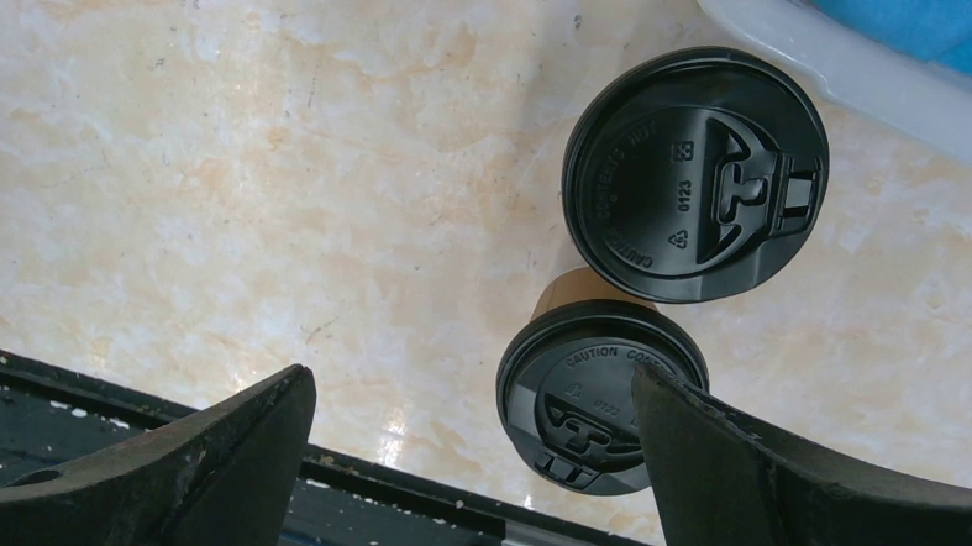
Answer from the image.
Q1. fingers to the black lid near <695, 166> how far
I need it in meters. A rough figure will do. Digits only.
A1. 0.10

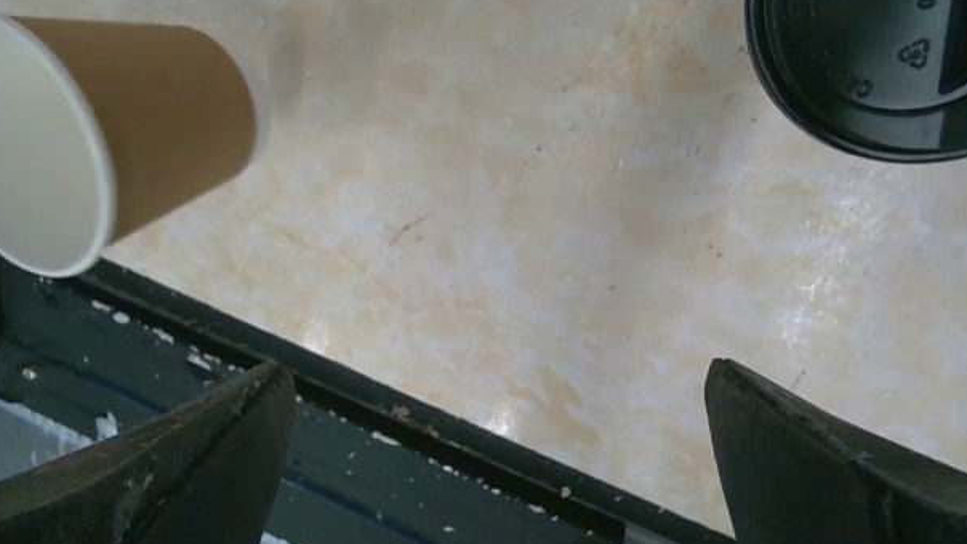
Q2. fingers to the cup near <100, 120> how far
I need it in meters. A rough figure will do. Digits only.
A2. 0.15

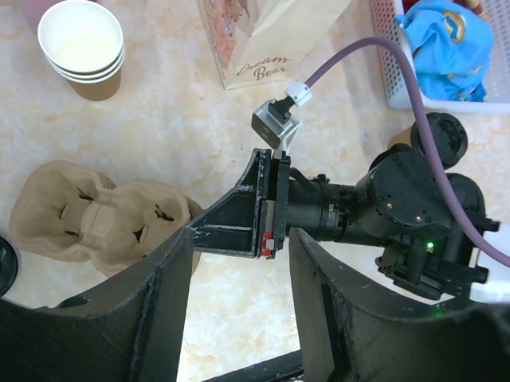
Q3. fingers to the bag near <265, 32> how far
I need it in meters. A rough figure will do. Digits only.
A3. 0.34

